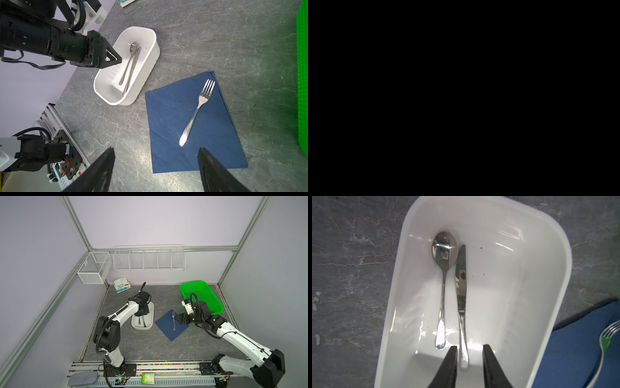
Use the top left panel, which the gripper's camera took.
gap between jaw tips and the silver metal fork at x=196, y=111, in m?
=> It's 0.200 m.
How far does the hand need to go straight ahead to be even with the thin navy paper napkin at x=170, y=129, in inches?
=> Still 5.8 in.
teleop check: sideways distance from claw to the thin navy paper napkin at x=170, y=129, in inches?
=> Best guess: 1.6 in right.
